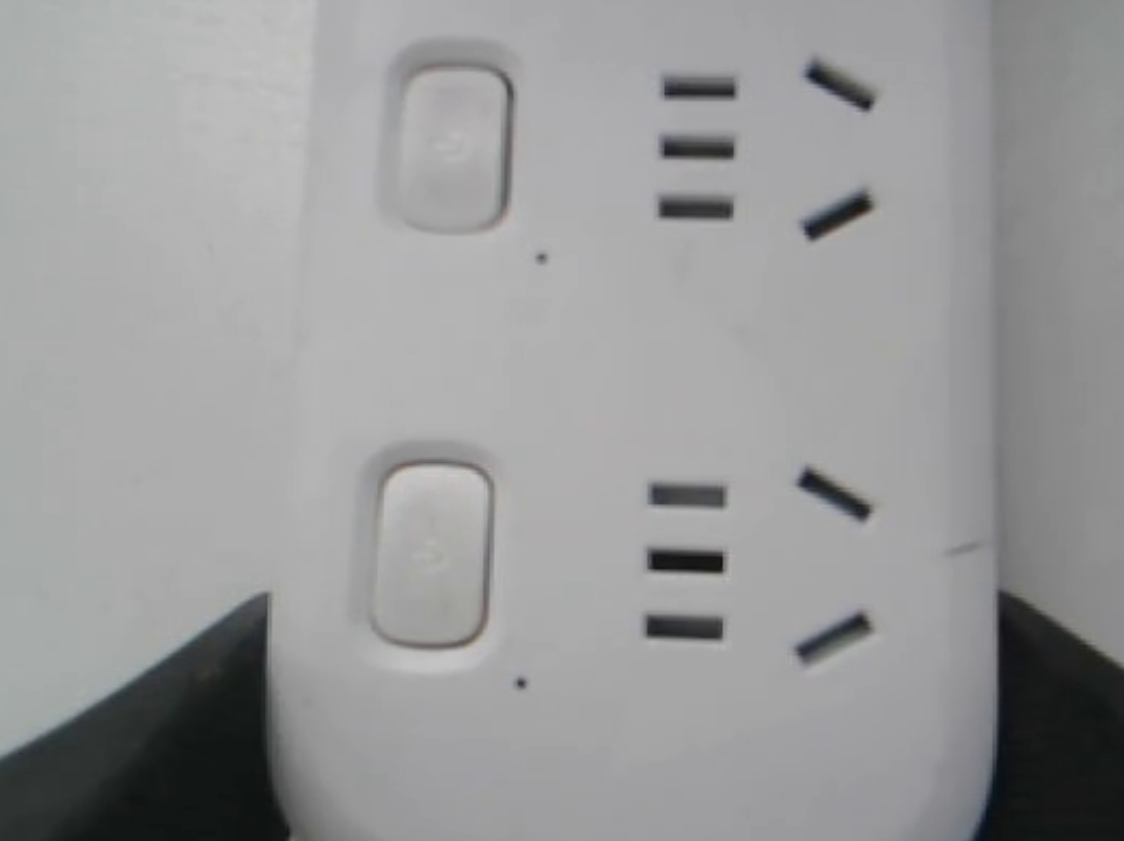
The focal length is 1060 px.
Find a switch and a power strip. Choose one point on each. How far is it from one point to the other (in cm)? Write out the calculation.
Switch: pixel (436, 505), depth ≈ 9.9 cm
Power strip: pixel (633, 617), depth ≈ 9.6 cm
Gap across the image ≈ 2.1 cm
Depth gap = 9.9 - 9.6 = 0.3 cm
Total distance = √(gap across the image² + depth gap²) = √(2.1² + 0.3²) = 2.1 cm
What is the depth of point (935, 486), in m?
0.098
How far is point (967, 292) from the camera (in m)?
0.103
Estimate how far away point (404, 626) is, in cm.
9.7
